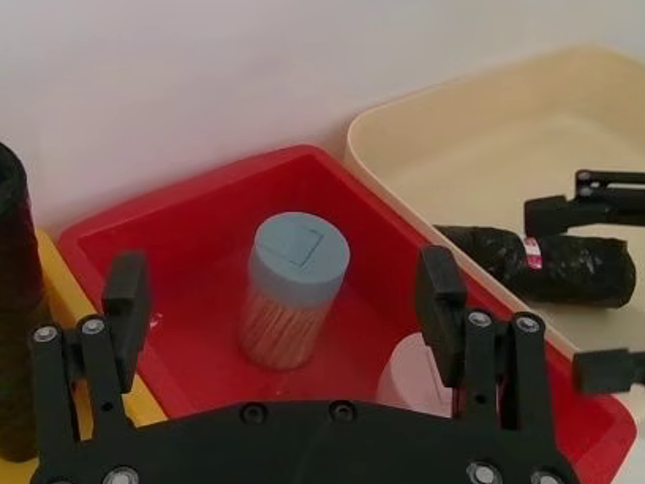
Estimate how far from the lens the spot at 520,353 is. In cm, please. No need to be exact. 15 centimetres
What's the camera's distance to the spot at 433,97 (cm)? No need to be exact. 50 centimetres
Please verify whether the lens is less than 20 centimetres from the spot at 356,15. No
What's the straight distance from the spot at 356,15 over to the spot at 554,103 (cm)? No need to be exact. 33 centimetres
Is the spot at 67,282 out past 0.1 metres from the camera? Yes
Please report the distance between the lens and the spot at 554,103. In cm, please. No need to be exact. 64 centimetres
